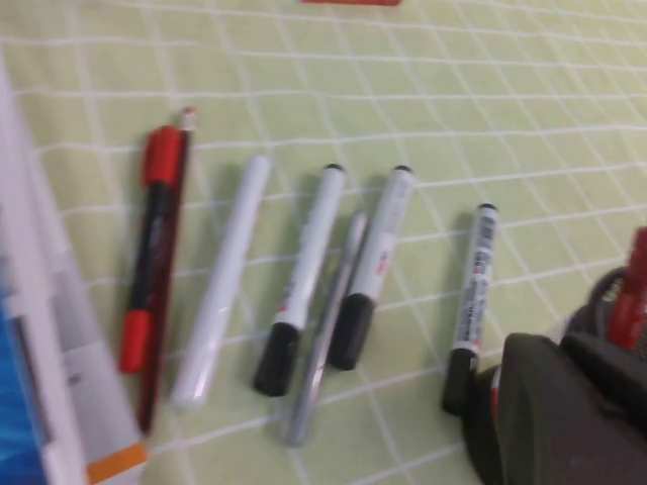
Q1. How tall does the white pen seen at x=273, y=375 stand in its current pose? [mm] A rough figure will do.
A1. As it sits, the white pen seen at x=273, y=375 is 15 millimetres tall.

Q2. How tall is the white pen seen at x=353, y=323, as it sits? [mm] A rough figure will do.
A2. As it sits, the white pen seen at x=353, y=323 is 16 millimetres tall.

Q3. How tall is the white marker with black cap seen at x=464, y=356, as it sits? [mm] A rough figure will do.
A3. The white marker with black cap seen at x=464, y=356 stands 15 millimetres high.

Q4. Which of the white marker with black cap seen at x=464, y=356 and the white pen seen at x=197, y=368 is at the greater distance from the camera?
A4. Between the white marker with black cap seen at x=464, y=356 and the white pen seen at x=197, y=368, the greater distance from the camera belongs to the white marker with black cap.

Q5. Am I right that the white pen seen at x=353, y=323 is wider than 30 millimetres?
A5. no

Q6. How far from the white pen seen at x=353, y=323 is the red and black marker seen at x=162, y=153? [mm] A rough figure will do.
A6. The distance of the red and black marker seen at x=162, y=153 from the white pen seen at x=353, y=323 is about 134 millimetres.

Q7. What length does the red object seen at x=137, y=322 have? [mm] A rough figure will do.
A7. From one end to the other, the red object seen at x=137, y=322 is roughly 29 millimetres.

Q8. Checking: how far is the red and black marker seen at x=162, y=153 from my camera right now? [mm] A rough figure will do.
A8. The camera is separated from the red and black marker seen at x=162, y=153 by 323 millimetres.

